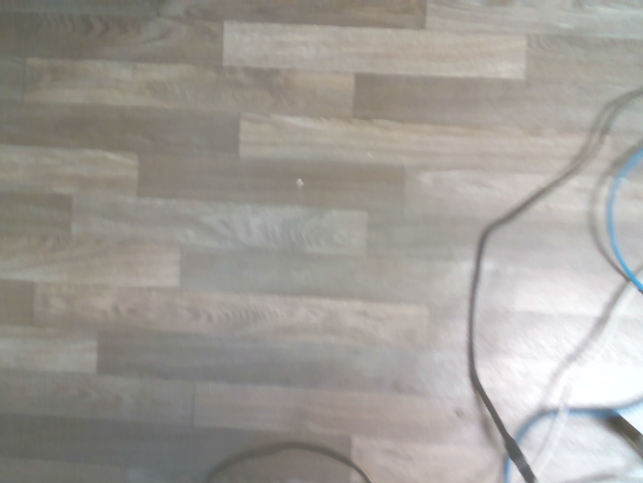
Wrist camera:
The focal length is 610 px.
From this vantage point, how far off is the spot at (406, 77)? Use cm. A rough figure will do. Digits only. 89
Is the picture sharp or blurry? The picture is rather blurry, with soft edges and little fine detail.
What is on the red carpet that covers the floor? There's no red carpet; the floor has a wood-plank look.
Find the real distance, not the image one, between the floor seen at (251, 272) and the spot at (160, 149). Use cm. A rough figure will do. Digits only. 23
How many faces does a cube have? A cube has six faces.
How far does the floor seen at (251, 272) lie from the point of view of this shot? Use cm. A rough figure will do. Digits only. 91
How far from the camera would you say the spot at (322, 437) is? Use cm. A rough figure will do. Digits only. 90
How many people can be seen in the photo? None
